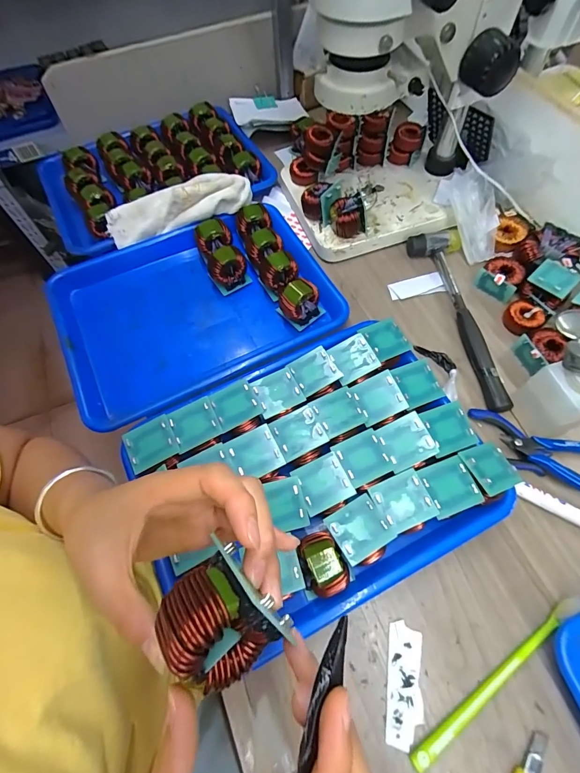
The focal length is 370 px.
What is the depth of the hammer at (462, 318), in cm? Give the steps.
Edges: (424, 233), (493, 411)
Real size parallel to the image plane ≈ 23.8 cm
Size in the image = √((493 - 424)² + (411 - 233)²) = 191 px
Depth = focal length · real size / size in the image = 370 · 23.8 / 191 = 46.1 cm
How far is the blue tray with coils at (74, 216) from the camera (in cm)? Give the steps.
Edges: (55, 224), (260, 150)
Real size parallel to the image plane ≈ 34.4 cm
Size in the image = √((260 - 55)² + (224 - 150)²) = 218 px
Depth = focal length · real size / size in the image = 370 · 34.4 / 218 = 58.4 cm
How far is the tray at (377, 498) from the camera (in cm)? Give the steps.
Edges: (286, 611), (517, 473)
Real size parallel to the image plane ≈ 26.3 cm
Size in the image = √((517 - 286)² + (611 - 473)²) = 269 px
Depth = focal length · real size / size in the image = 370 · 26.3 / 269 = 36.2 cm
